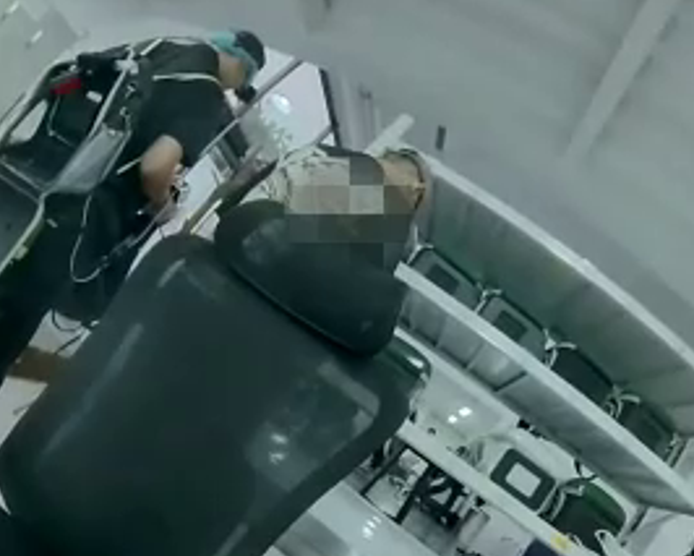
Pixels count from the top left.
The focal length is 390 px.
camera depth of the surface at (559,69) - 75.6 inches
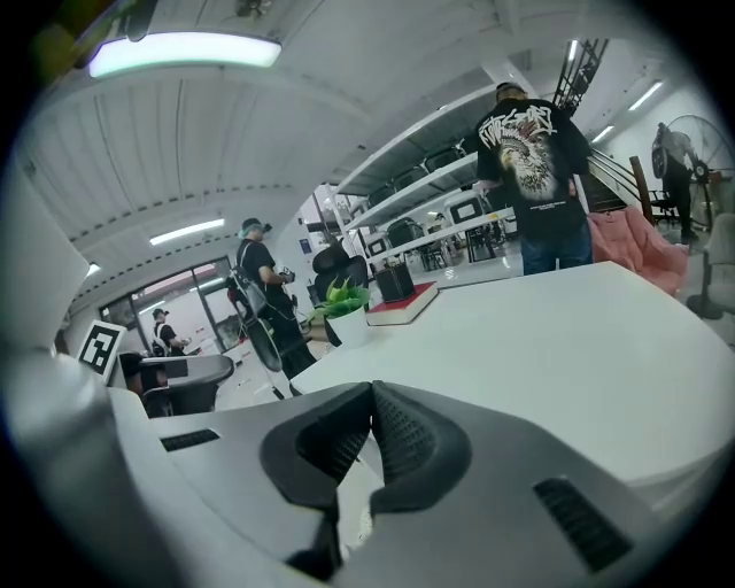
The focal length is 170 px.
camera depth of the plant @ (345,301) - 17.4 inches
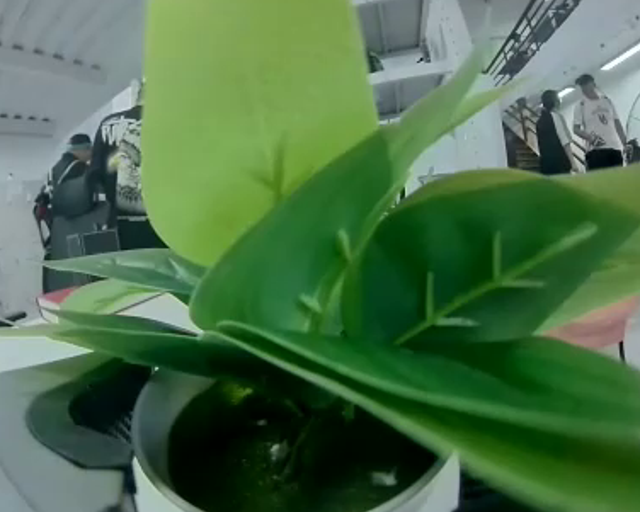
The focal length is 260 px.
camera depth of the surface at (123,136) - 34.4 inches
